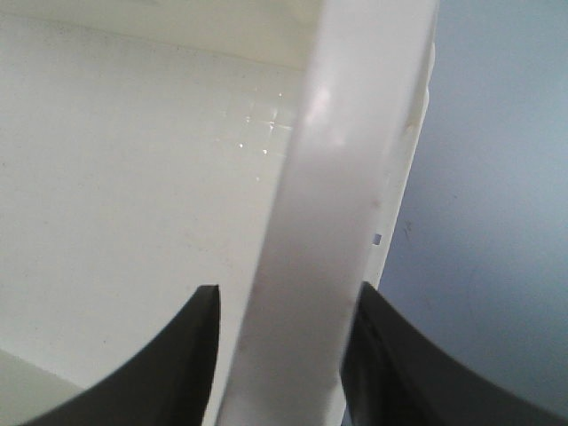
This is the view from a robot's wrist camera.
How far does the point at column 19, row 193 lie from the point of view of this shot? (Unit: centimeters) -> The depth is 33.0 cm.
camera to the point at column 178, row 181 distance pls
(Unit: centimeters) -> Roughly 32.2 cm.
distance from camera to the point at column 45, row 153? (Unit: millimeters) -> I'd say 328 mm.
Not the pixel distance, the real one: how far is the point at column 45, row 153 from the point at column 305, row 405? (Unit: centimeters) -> It comes to 30.0 cm.
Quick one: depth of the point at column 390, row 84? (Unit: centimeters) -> The camera is 7.8 cm from the point at column 390, row 84.
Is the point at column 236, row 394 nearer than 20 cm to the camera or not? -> Yes
